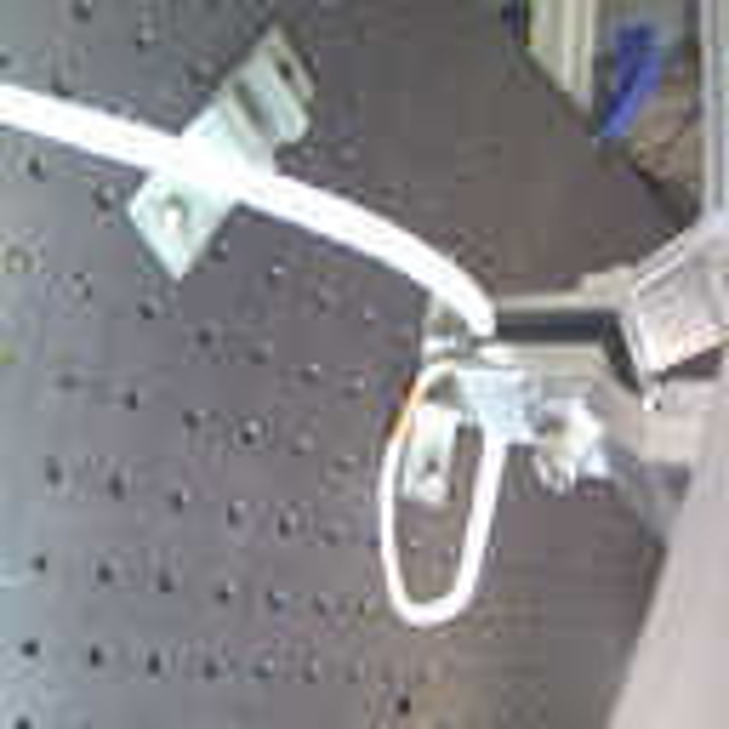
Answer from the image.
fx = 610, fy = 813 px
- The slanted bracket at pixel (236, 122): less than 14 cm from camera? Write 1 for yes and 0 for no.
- 0
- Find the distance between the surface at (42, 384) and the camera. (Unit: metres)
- 0.195 m
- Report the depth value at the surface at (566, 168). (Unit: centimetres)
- 38.6 cm
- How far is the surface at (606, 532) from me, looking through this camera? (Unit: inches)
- 16.6 in
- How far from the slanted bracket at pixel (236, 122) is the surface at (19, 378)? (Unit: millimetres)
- 103 mm
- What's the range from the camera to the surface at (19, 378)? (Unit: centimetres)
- 18.9 cm
